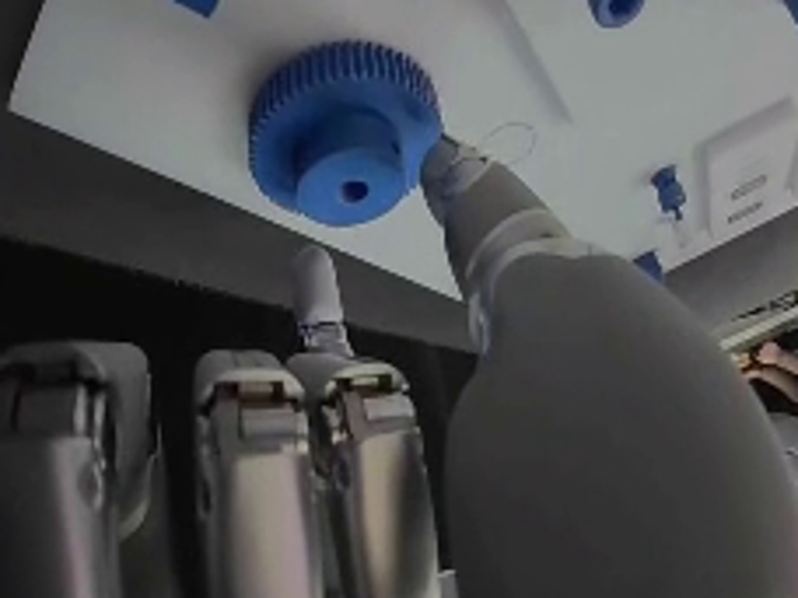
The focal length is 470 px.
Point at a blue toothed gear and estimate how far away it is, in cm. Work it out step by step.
Position in the image: (344, 131)
Edges: (344, 43), (344, 225)
Span in the image = 225 - 43 = 182 px
Physical span ≈ 4.8 cm
Distance from the camera = focal length * physical span / span in the image = 470 * 4.8 / 182 = 12.4 cm
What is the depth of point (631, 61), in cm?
13.1
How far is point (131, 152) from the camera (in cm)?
12.5
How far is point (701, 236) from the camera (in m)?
0.308
